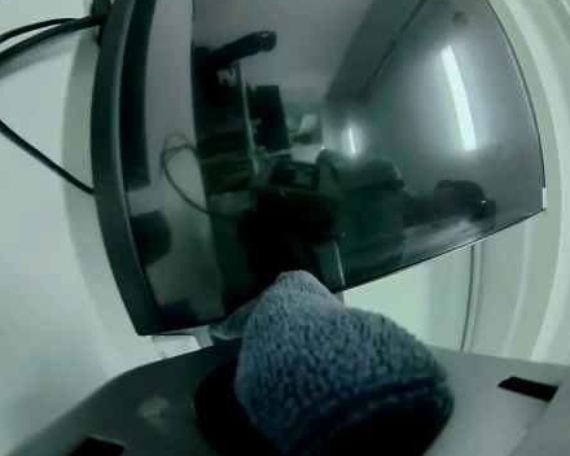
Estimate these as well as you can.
- depth of point (404, 314) (centimetres): 58.2
- point (450, 311) observed depth (centimetres): 62.2
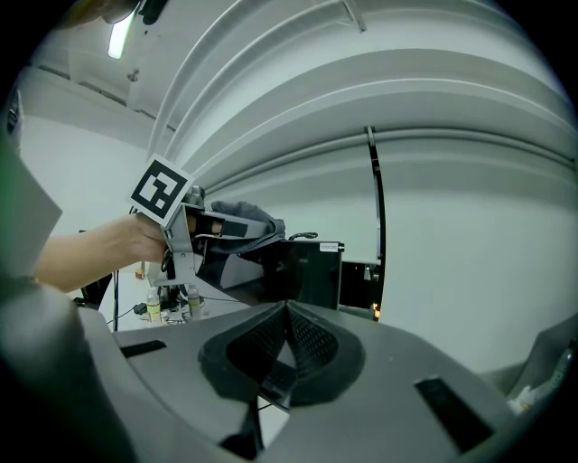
- depth of point (386, 297) (centimetres): 42.8
- the cloth at (247, 211) observed depth (centimetres): 20.9
